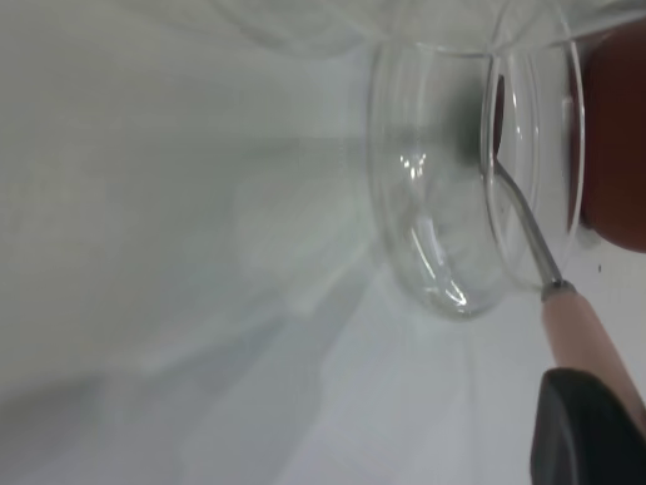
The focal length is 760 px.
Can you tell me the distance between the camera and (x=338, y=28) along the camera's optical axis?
16.7cm

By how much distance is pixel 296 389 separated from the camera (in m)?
0.163

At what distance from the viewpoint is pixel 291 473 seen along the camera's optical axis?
163 millimetres

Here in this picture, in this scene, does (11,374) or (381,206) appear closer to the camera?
(11,374)

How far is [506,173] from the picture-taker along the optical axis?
0.815ft

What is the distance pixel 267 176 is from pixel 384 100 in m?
0.047

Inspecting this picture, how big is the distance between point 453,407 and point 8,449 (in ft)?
0.492

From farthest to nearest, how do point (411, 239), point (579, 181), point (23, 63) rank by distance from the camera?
point (579, 181), point (411, 239), point (23, 63)

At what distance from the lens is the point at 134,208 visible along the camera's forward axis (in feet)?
0.407

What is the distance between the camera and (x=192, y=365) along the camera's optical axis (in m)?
0.137

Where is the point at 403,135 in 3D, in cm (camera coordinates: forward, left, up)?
(19.3, -2.0, 2.7)

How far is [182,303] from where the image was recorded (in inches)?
5.28

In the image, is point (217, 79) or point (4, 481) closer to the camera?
point (4, 481)

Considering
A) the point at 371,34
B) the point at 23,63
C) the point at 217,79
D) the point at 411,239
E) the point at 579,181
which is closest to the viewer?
the point at 23,63

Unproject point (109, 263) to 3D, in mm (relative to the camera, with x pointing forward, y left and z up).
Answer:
(120, 33, -3)

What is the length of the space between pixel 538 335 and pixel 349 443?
0.130 m

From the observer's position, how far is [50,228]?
11.1cm

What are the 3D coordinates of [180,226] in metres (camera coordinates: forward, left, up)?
(0.133, 0.025, 0.003)

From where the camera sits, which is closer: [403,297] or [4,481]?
[4,481]

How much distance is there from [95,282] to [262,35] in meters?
0.059

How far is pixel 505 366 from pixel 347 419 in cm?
10.0

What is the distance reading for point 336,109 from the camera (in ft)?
0.553

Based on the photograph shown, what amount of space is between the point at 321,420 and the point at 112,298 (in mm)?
68
